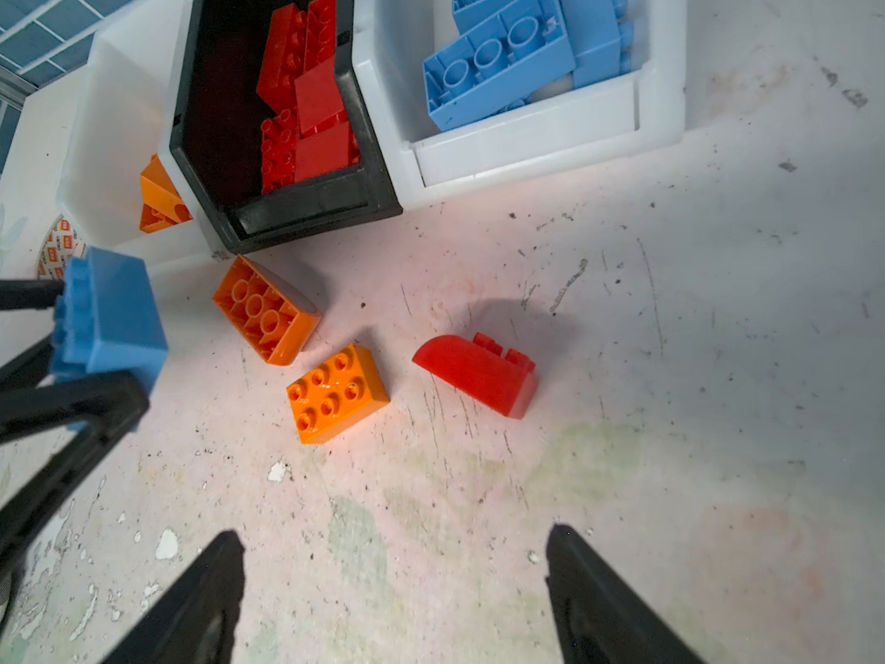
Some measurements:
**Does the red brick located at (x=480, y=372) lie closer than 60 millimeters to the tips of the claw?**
No

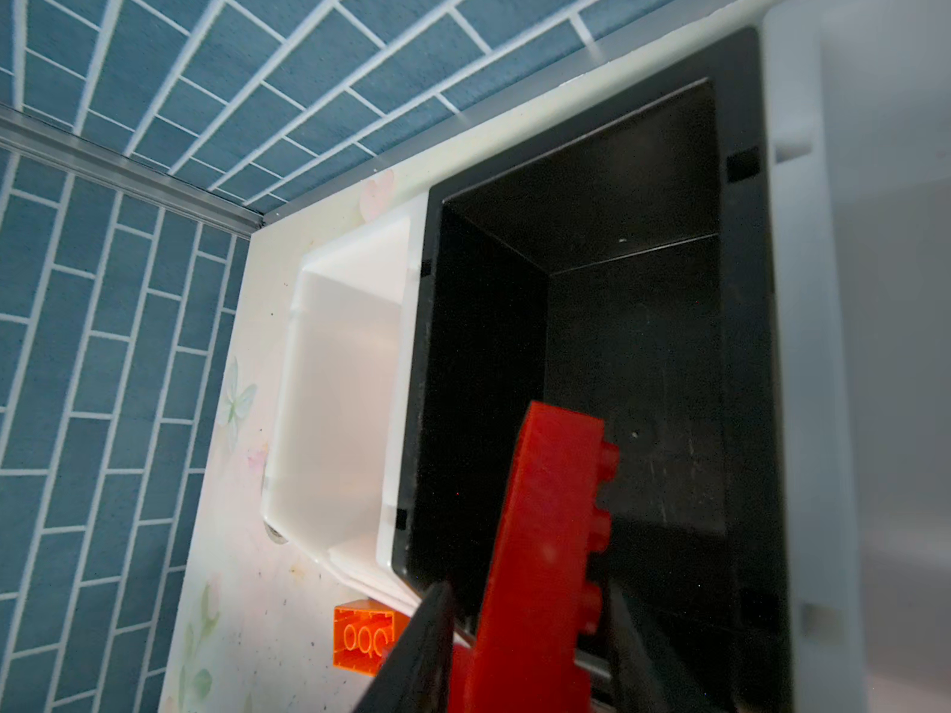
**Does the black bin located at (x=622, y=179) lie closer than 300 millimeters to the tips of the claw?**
Yes

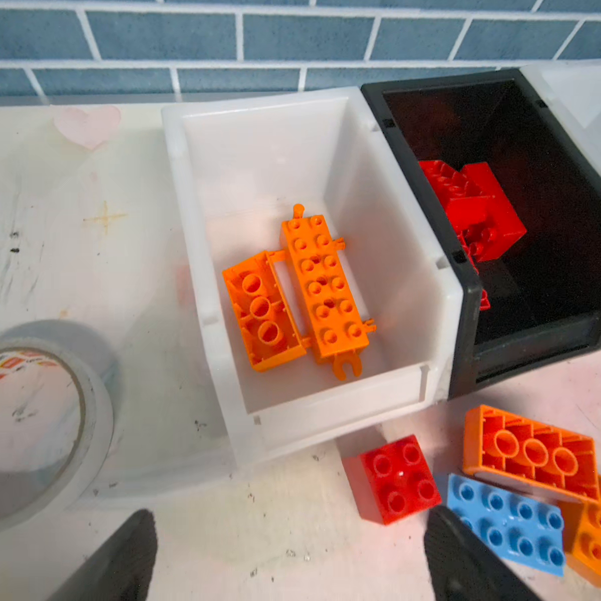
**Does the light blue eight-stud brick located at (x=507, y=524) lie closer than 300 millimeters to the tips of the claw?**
Yes

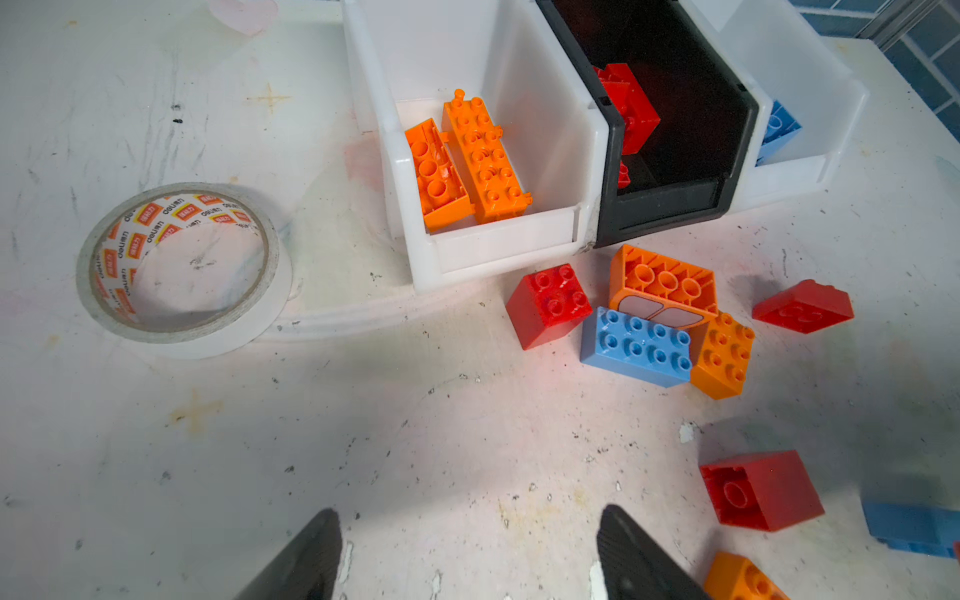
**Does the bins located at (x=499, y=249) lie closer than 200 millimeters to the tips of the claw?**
Yes

